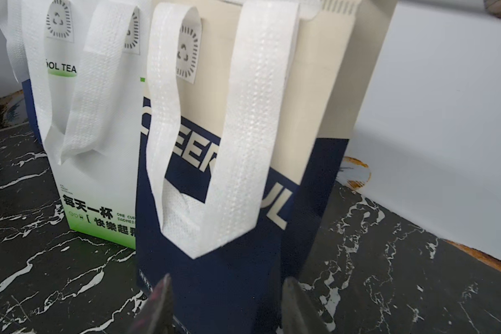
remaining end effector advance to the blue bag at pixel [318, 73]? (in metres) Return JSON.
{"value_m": 0.051}
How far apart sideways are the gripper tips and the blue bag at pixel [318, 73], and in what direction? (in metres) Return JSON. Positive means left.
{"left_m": -0.035}
